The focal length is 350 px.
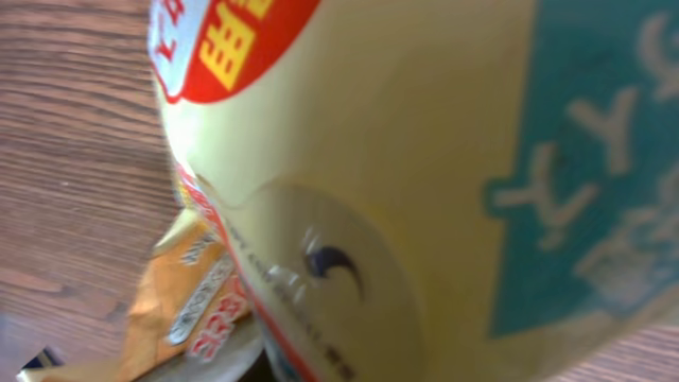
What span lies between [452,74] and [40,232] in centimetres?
19.9

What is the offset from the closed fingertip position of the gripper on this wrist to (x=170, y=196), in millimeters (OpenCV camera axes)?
(-60, -32, 28)

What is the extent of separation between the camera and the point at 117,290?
0.169m

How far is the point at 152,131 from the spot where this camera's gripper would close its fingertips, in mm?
82

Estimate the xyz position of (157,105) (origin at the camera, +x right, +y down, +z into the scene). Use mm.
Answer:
(-56, -26, 105)

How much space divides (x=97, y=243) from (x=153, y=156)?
69 mm

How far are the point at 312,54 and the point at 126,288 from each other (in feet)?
0.510

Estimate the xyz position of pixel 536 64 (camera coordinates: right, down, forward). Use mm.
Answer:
(36, -23, 62)

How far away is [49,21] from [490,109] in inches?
4.99

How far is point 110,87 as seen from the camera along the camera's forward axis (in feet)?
0.351

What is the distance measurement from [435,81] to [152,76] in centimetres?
8.1

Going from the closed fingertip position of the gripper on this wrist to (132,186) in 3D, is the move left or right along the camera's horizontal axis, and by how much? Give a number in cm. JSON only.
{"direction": "left", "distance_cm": 7.6}

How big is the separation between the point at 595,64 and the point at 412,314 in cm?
5.6

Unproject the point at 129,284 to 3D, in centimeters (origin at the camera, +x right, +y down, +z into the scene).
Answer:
(-10.0, 4.4, 16.2)

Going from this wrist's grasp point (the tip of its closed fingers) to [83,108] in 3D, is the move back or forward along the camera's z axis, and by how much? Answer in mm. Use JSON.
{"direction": "forward", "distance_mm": 20}

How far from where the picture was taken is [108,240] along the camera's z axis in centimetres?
14.9

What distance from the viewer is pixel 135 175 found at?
12.4cm

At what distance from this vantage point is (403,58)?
66mm

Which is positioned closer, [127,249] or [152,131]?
[152,131]

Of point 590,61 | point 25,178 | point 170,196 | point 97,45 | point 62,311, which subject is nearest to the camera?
point 590,61

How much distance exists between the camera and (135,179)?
0.409ft

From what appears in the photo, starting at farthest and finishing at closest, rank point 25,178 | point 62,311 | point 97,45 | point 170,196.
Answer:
1. point 62,311
2. point 25,178
3. point 170,196
4. point 97,45

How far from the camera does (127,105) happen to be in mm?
108

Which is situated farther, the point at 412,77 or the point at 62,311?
the point at 62,311

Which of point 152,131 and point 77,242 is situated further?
point 77,242

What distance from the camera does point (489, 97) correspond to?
0.214ft

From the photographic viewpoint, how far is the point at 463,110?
67 mm
